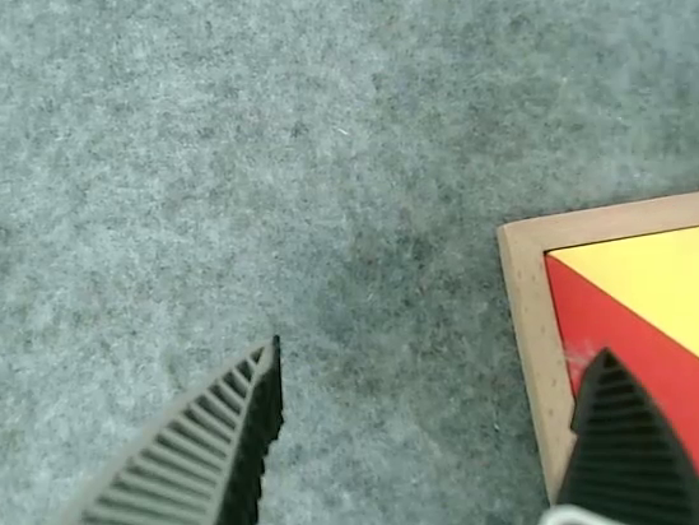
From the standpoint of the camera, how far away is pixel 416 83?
0.561 ft

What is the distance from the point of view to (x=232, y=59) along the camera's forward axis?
172 mm

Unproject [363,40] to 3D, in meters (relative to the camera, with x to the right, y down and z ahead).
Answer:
(0.004, -0.066, 0.172)

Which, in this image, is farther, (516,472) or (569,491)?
(516,472)

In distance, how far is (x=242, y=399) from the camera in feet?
0.339

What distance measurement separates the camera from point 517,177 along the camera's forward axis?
0.168 m

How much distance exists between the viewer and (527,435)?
0.161m

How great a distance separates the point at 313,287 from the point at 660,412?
9.3 centimetres

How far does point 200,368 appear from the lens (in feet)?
0.527

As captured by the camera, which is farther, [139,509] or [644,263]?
[644,263]

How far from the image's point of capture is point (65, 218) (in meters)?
0.166

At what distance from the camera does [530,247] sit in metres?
0.154

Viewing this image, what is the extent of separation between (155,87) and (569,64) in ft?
0.398

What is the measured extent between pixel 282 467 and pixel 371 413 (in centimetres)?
2.8

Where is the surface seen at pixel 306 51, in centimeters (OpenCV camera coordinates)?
(-1.3, -6.2, 17.2)

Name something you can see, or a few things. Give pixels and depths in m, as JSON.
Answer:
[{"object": "red triangle", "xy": [652, 353], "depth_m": 0.149}, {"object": "tray", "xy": [525, 301], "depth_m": 0.153}]

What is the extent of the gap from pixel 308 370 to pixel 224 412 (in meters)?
0.062
